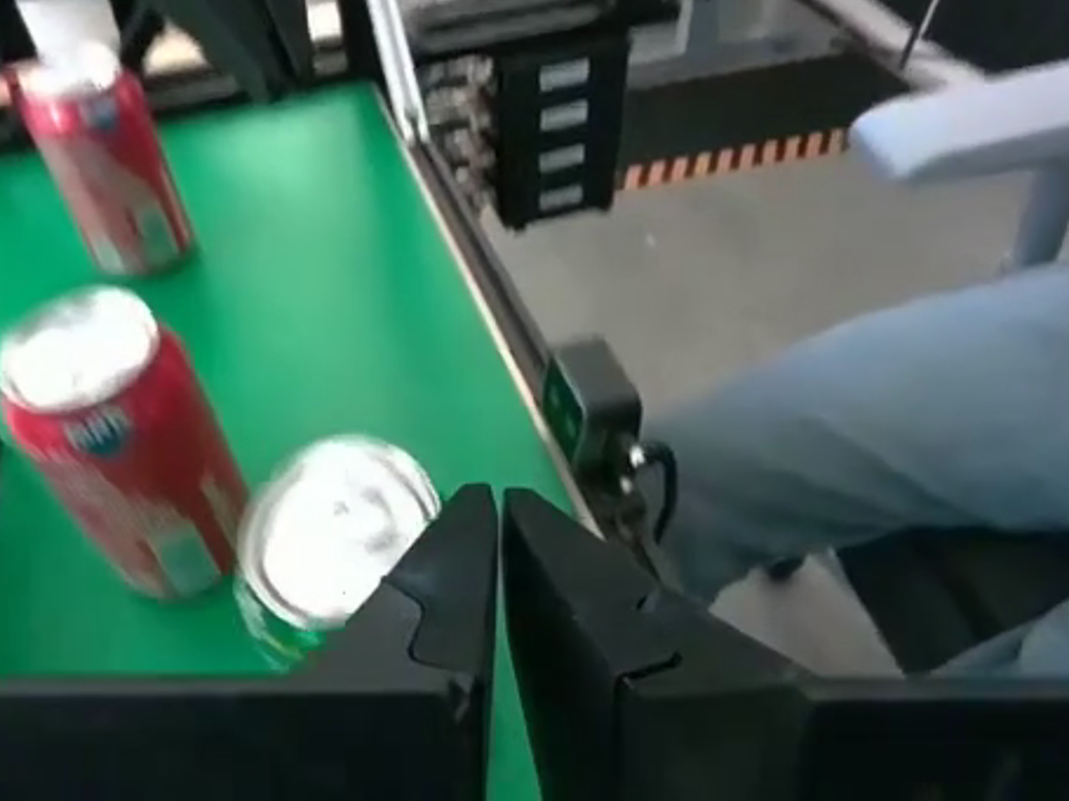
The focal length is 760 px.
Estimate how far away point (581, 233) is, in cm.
186.4
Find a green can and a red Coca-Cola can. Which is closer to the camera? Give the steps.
Green can: at (344, 508), depth: about 19.7 cm
Red Coca-Cola can: at (109, 416), depth: about 24.5 cm
Depths: 19.7 < 24.5
Answer: green can
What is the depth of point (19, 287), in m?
0.486
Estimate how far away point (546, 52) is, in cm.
66.3
